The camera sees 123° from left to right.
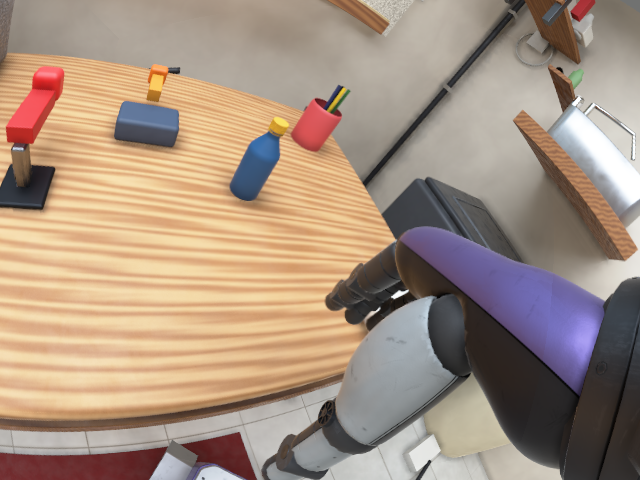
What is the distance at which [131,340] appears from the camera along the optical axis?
0.315m

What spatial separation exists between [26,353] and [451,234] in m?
0.455

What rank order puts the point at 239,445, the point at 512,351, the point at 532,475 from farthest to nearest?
the point at 532,475, the point at 239,445, the point at 512,351

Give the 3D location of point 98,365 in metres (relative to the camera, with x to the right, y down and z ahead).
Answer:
(-0.269, 0.153, 0.269)

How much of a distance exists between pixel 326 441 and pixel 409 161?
2.164m

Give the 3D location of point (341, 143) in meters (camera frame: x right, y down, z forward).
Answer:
(0.142, -0.638, 1.897)

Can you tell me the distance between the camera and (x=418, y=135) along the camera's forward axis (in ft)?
6.629

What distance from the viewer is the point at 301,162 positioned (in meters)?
0.830

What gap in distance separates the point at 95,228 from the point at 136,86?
1.678 ft

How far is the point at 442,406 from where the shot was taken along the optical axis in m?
1.367

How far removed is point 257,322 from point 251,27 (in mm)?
1267

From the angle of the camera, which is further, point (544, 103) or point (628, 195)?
point (544, 103)

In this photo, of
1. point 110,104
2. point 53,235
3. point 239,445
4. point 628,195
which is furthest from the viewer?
point 239,445

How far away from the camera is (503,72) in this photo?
4.807 ft

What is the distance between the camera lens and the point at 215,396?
33.6cm

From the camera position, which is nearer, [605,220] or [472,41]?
[605,220]

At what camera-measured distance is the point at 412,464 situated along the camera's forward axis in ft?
3.794

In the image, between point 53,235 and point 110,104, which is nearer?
point 53,235

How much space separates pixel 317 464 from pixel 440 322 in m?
0.123

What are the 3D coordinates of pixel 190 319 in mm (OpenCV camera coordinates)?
(-183, 112, 384)

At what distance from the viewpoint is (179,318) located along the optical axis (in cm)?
37.5

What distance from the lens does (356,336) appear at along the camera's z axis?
1.754 ft

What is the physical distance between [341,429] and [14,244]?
0.479m
